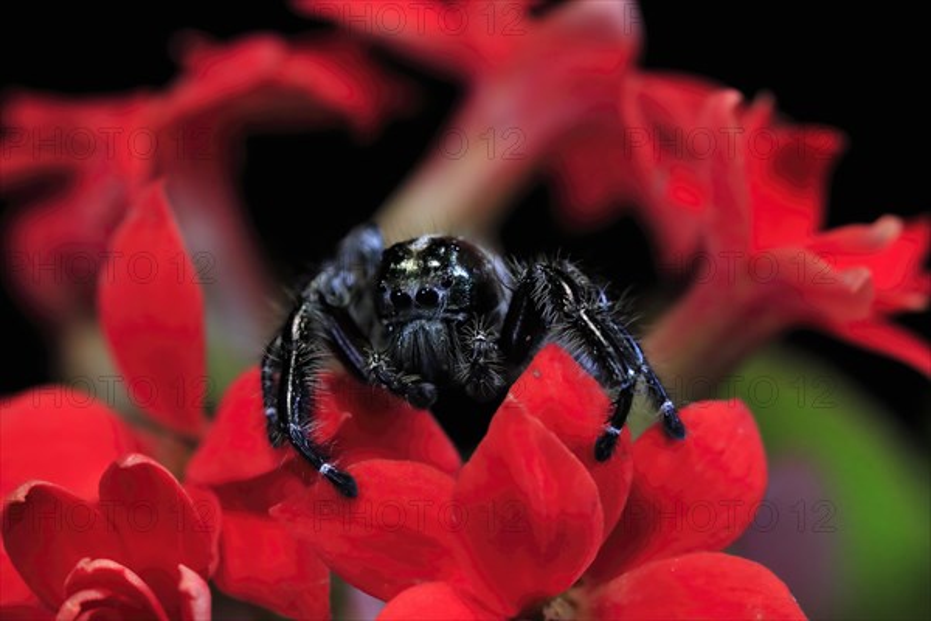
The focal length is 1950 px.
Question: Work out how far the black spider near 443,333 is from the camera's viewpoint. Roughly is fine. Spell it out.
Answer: six centimetres

